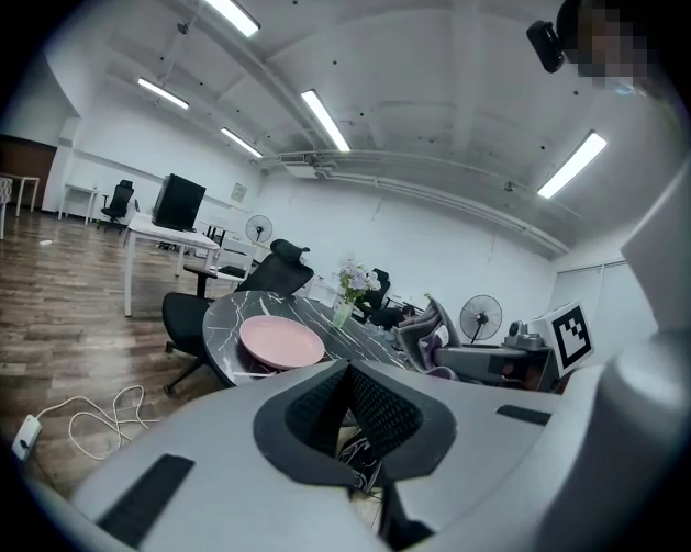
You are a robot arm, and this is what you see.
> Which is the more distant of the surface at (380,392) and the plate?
plate
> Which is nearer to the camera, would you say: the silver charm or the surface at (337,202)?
Silver charm not found.
